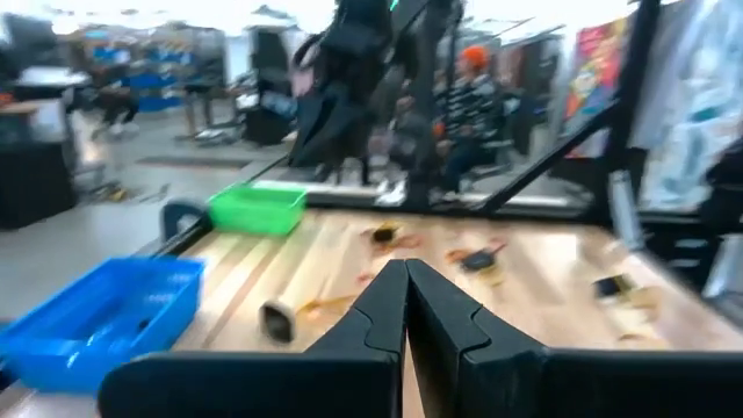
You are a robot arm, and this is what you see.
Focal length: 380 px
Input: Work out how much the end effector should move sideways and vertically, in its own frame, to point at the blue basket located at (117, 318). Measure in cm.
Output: The alignment correction needed for the blue basket located at (117, 318) in the gripper's own frame is 29.1 centimetres left and 19.3 centimetres down.
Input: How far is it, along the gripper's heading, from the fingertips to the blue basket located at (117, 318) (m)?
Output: 0.245 metres forward.
